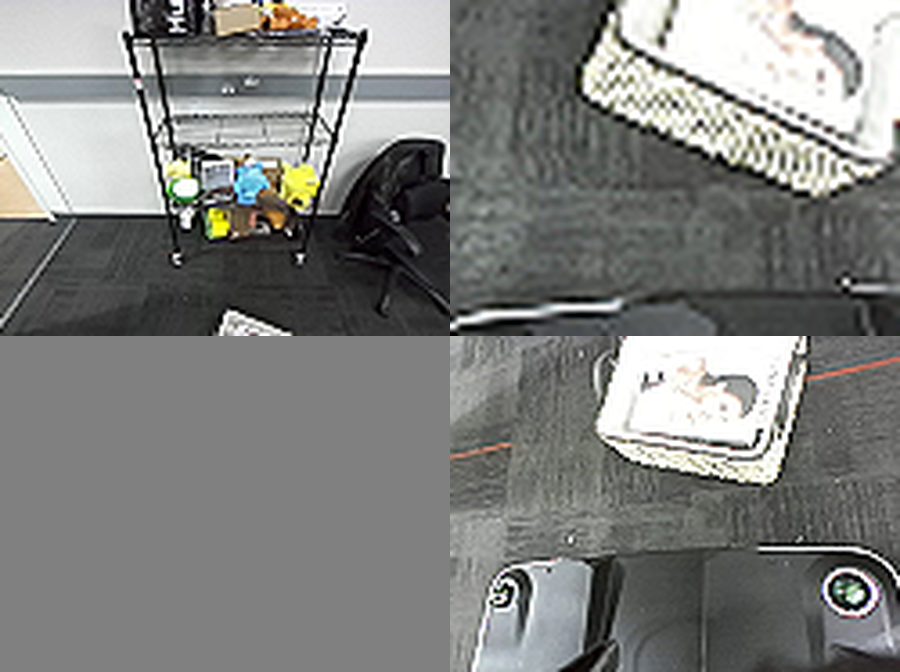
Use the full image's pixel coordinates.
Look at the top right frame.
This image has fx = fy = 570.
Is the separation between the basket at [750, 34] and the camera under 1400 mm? Yes
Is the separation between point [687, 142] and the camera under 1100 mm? Yes
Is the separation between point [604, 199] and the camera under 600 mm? No
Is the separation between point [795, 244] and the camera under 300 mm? No
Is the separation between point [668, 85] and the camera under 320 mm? No
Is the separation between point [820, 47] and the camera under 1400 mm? Yes
